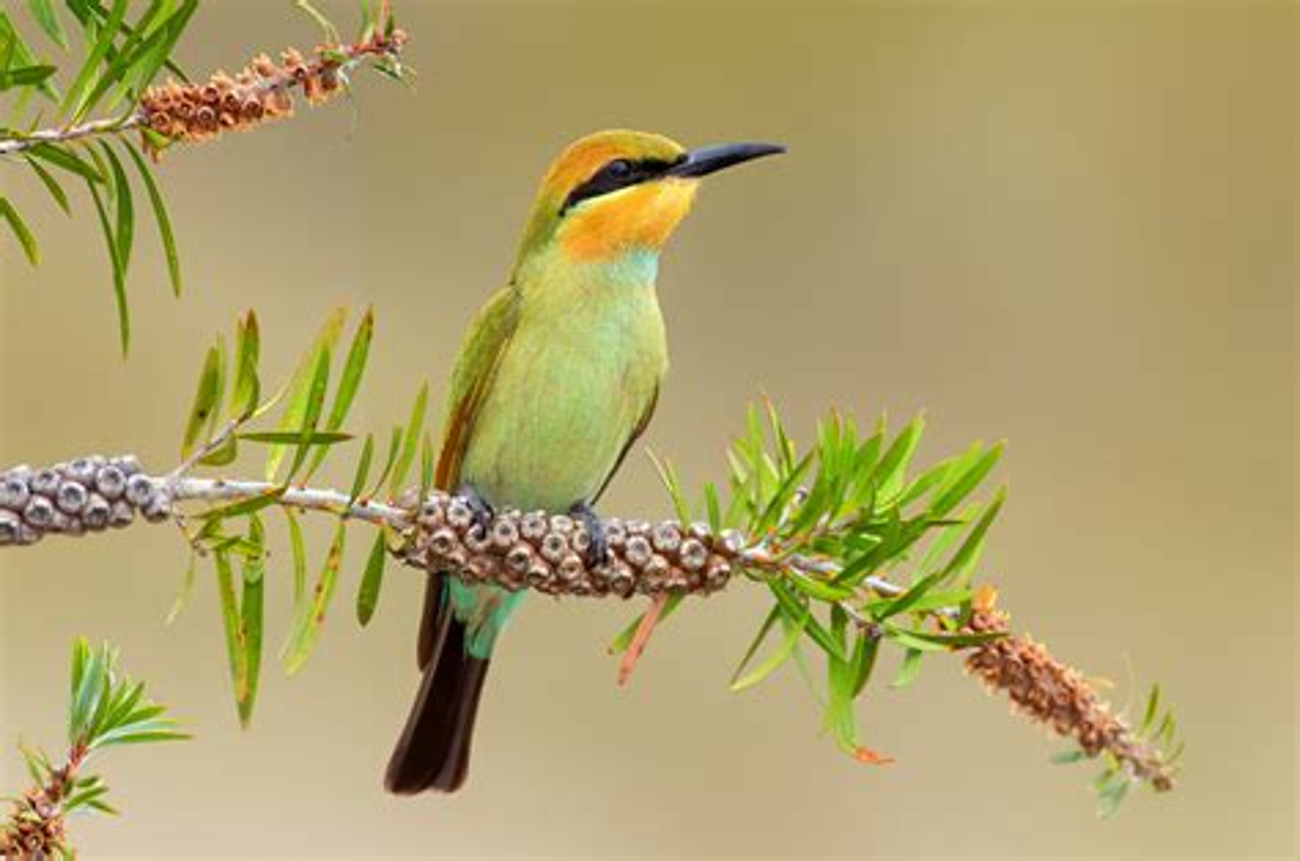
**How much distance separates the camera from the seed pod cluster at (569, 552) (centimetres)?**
65.8 cm

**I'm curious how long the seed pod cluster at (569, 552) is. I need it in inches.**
3.3 in

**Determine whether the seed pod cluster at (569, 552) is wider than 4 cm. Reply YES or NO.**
NO

